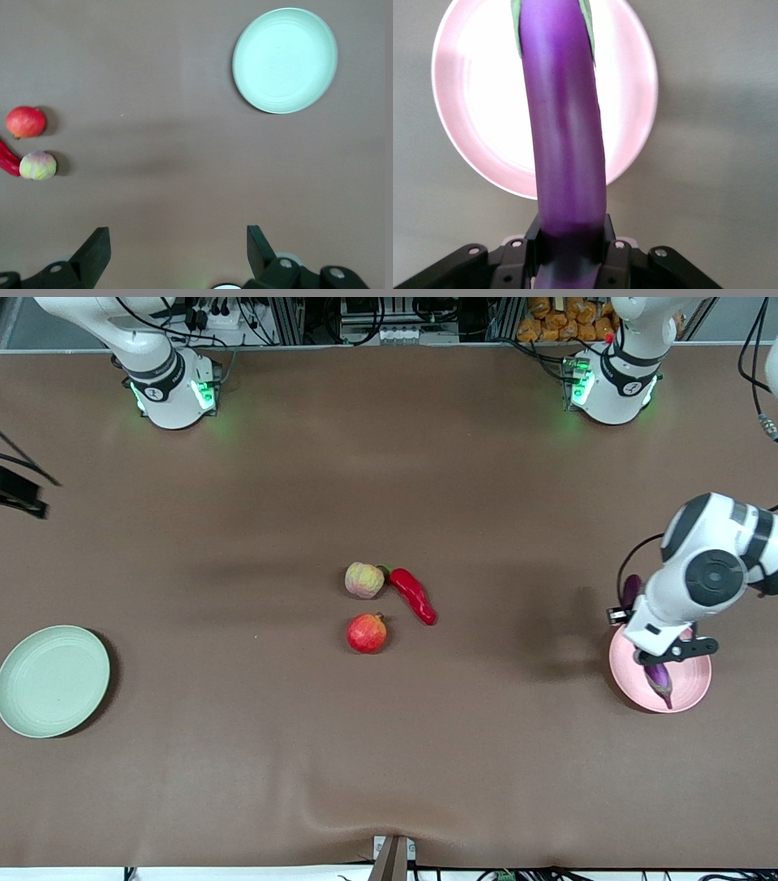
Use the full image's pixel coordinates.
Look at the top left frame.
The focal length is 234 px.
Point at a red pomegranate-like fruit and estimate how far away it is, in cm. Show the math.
Location: (25, 122)
Opposite edges: (25, 106), (25, 137)
Size in pixels = 137 - 106 = 31 px
True size: about 7.4 cm
Distance from the camera = focal length * true size / size in pixels = 234 * 7.4 / 31 = 55.9 cm
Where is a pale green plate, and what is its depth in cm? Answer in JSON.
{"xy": [285, 60], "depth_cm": 53.1}
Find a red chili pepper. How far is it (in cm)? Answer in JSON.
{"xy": [7, 159], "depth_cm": 59.4}
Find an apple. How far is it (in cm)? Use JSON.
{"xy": [38, 166], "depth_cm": 55.5}
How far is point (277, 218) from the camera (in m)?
0.62
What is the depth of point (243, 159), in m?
0.59
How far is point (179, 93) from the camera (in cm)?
56.3
